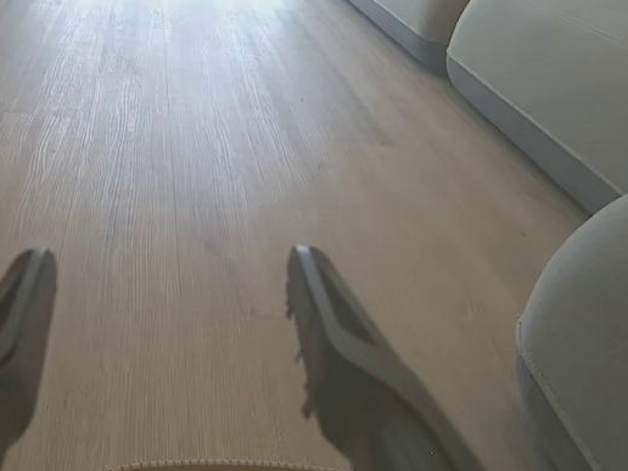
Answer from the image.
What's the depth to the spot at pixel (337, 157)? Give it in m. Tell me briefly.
About 1.30 metres.

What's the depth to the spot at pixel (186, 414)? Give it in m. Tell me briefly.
About 0.68 metres.

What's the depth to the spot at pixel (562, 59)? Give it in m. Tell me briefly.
About 1.32 metres.

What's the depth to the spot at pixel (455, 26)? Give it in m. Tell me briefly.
About 1.78 metres.

